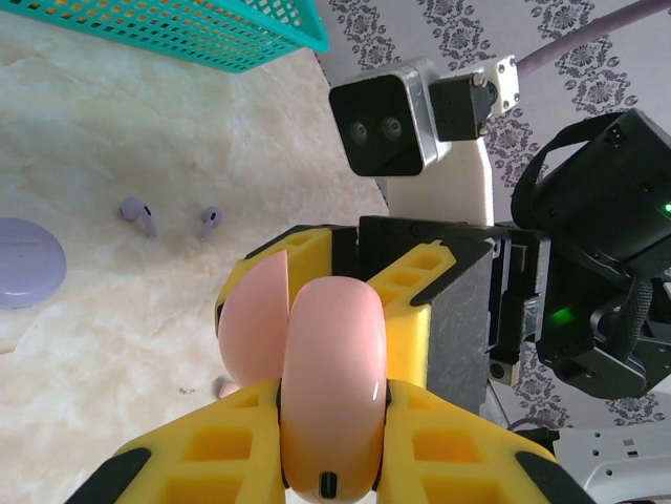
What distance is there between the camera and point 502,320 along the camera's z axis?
152 mm

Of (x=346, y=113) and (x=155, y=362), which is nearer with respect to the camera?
(x=346, y=113)

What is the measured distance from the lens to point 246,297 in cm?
11.5

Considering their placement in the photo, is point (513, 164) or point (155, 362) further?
point (513, 164)

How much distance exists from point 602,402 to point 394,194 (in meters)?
0.702

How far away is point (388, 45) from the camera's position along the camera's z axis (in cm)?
71.3

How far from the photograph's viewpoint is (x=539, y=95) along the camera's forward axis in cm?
62.7

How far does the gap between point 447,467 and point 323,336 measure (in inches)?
1.15

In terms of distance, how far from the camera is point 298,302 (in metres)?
0.084

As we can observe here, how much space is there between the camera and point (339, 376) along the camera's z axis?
0.237ft

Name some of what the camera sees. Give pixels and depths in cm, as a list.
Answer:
- table (126, 347): 25.9 cm
- closed lilac case (26, 263): 21.2 cm
- pink case (333, 389): 7.2 cm

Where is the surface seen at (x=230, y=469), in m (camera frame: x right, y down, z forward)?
(-0.015, 0.032, 0.062)

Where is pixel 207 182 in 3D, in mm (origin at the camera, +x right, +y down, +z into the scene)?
(-110, -66, 373)

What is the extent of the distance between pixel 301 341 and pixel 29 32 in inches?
13.36

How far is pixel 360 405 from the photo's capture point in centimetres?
7.2

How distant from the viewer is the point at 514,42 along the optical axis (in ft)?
2.054

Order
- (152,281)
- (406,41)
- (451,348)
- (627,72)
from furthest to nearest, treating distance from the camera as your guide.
(406,41) → (627,72) → (152,281) → (451,348)

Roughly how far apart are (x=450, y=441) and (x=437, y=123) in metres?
0.123
